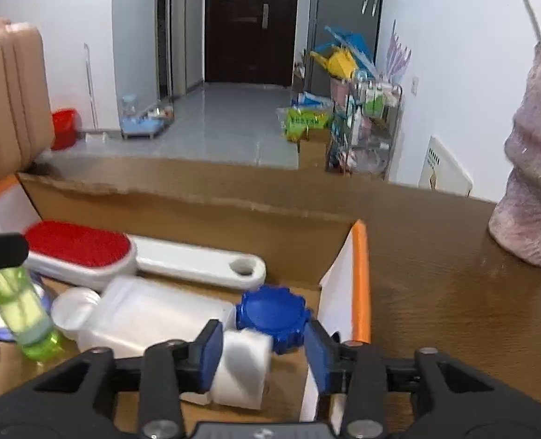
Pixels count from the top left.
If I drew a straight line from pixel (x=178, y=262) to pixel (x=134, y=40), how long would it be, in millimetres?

2925

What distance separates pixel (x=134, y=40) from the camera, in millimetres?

2487

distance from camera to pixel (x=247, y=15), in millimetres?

3837

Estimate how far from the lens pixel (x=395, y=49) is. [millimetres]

1798

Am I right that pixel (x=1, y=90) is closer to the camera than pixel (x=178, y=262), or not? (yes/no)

No.

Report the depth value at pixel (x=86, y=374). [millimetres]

69

